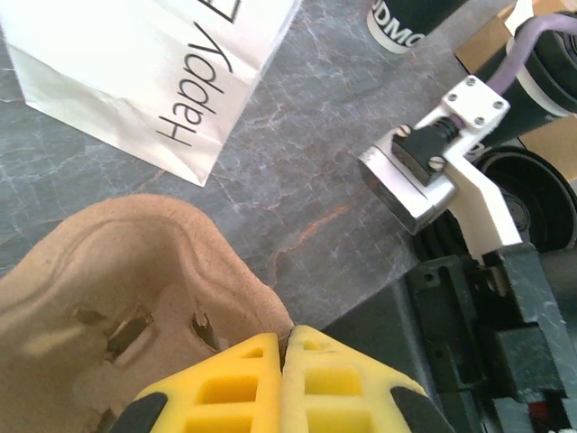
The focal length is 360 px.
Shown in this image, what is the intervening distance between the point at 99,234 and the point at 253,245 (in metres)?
0.13

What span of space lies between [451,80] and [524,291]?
0.39m

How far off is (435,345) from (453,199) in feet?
0.21

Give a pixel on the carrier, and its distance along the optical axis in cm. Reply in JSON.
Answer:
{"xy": [136, 299], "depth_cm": 13.9}

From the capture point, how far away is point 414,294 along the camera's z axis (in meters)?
0.12

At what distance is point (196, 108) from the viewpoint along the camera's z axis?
0.561ft

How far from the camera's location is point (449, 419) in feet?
0.37

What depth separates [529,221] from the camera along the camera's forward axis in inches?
10.15

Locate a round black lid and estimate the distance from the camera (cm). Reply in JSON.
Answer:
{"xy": [532, 185], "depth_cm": 26.3}

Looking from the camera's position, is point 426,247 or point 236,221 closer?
point 236,221

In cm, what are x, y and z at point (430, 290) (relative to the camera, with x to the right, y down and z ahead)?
(5.2, 2.6, 12.5)

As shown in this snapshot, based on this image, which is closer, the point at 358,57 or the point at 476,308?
the point at 476,308

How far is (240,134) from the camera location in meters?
0.26

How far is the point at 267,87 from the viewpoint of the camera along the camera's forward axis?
0.29m

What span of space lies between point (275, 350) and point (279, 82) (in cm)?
26.0

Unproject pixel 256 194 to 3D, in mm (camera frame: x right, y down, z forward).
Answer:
(-19, -16, 249)

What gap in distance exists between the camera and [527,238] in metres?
0.26

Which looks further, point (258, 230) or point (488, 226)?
point (258, 230)

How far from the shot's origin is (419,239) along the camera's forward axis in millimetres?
272
